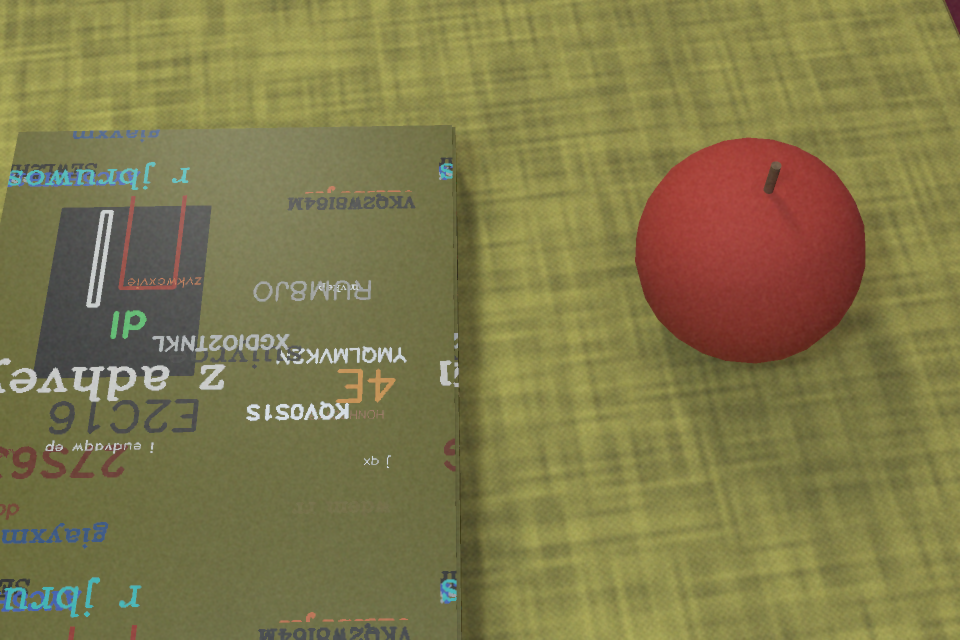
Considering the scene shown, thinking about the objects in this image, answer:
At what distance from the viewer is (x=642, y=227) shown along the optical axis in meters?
0.346

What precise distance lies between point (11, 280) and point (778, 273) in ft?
0.672

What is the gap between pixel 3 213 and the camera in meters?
0.366

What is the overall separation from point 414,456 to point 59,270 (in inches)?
4.47

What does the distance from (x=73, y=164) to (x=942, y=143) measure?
0.863ft

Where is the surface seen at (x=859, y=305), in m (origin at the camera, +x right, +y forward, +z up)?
(0.109, 0.374, 0.004)

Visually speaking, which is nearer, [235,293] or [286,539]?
[286,539]

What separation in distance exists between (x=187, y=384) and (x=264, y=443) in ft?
0.090

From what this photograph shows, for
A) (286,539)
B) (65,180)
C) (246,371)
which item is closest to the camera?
(286,539)

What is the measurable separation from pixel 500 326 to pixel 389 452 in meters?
0.060

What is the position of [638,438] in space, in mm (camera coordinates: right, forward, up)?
(43, 353, -32)

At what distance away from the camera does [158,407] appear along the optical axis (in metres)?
0.336

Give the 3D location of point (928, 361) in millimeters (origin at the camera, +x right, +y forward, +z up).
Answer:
(126, 365, -12)

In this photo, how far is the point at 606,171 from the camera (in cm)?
39.8

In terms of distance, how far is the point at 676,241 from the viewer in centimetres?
33.0

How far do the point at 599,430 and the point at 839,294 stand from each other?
0.241 feet

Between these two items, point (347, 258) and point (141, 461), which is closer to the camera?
point (141, 461)

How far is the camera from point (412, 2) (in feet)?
1.423

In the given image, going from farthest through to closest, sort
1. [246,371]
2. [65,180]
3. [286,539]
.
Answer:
[65,180], [246,371], [286,539]

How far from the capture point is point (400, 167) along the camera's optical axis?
1.227ft

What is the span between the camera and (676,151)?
1.319 feet

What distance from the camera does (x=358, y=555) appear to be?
1.035 feet
